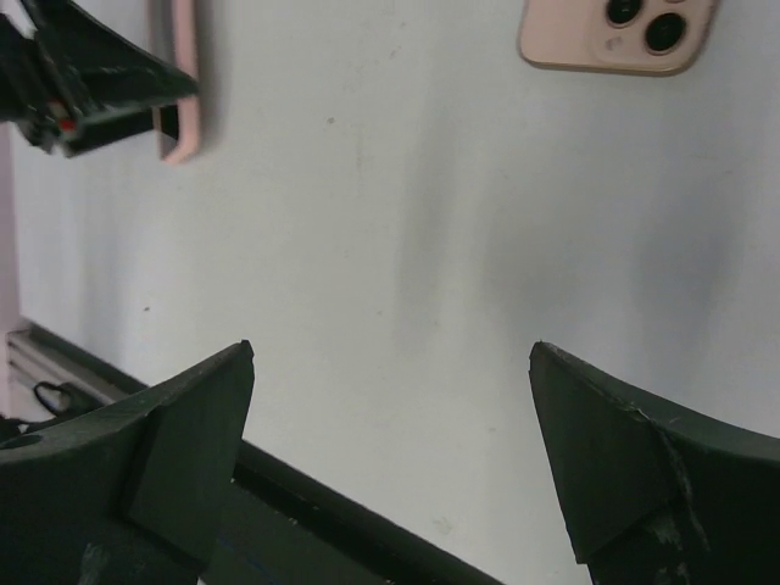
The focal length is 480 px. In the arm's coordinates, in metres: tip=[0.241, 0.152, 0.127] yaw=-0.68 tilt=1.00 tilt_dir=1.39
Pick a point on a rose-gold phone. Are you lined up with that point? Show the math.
Rose-gold phone: at (653, 37)
Going straight down, the gripper lands at: (524, 319)
Gap right in the picture ≈ 0.058 m
Gap up in the picture ≈ 0.115 m
Picture right, in the arm's axes = (cos(yaw), sin(yaw)) = (cos(-0.68), sin(-0.68)) = (0.778, -0.629)
Picture up, in the arm's axes = (-sin(yaw), cos(yaw)) = (0.629, 0.778)
Move = gap right × picture right + gap up × picture up = 0.058 × (0.778, -0.629) + 0.115 × (0.629, 0.778) = (0.117, 0.053) m
New position = tip + move = (0.241, 0.152) + (0.117, 0.053) = (0.358, 0.205) m
Distance to move = √(0.117² + 0.053²) = 0.128 m
Lined up (within 0.02 m)? 0.128 ≥ 0.02, so no
